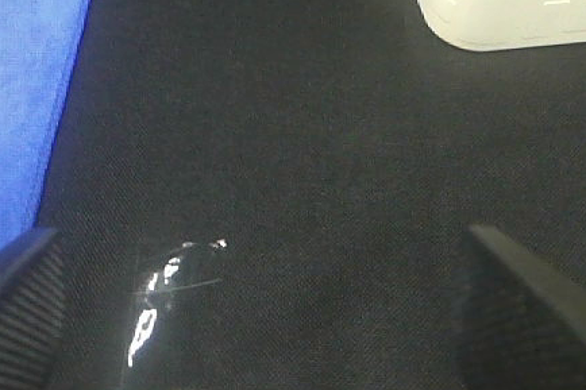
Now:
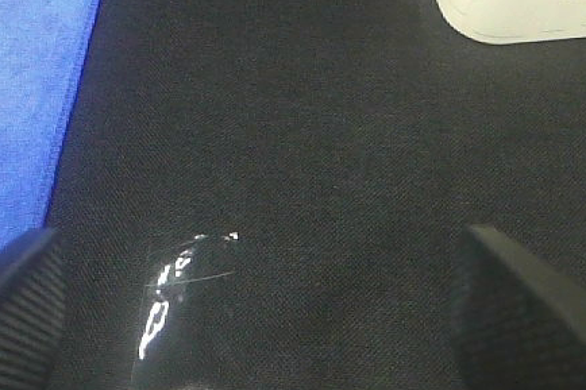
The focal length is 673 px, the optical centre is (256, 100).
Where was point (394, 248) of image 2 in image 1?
[381, 254]
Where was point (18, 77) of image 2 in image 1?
[6, 88]
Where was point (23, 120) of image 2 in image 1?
[11, 130]
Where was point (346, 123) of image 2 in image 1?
[332, 130]
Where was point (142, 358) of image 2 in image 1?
[131, 365]
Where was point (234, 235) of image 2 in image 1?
[221, 242]
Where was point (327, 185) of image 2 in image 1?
[314, 192]
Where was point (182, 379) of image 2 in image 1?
[171, 387]
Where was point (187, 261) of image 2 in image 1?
[175, 268]
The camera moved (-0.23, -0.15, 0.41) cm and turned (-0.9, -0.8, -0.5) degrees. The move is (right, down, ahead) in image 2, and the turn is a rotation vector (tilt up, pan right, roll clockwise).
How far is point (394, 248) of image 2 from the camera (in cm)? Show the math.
Match in image 1: (381, 254)
Lens distortion: small
With the camera's turn undone = (381, 254) rotated by (0.9, 0.8, 0.5) degrees = (389, 244)
Parallax in x = 389 - 394 = -5 px, too small to triangulate
Estimated depth ~ 36.1 cm
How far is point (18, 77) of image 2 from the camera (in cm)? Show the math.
Match in image 1: (6, 88)
Lens distortion: small
With the camera's turn undone = (6, 88) rotated by (0.9, 0.8, 0.5) degrees = (17, 75)
Parallax in y = 75 - 77 = -2 px, too small to triangulate
Estimated depth ~ 41.6 cm
